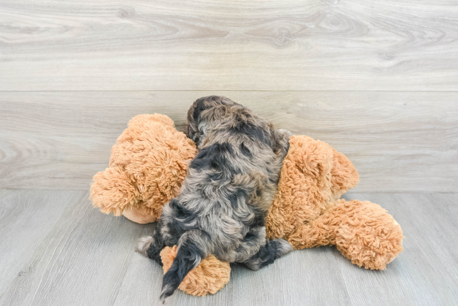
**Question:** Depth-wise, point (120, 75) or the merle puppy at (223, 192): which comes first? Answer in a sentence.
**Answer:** The merle puppy at (223, 192) is the nearer one.

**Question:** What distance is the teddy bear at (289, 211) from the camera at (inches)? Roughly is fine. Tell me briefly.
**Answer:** Roughly 22 inches from the viewpoint.

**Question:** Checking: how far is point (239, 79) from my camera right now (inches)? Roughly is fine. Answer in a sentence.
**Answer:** Its depth is about 24 inches.

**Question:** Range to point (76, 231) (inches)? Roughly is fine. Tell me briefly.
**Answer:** 24 inches from the camera.

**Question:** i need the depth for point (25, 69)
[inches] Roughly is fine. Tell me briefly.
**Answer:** Maybe 25 inches.

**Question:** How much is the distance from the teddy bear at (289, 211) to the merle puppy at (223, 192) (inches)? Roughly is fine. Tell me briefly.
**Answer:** Best guess: 5 inches.

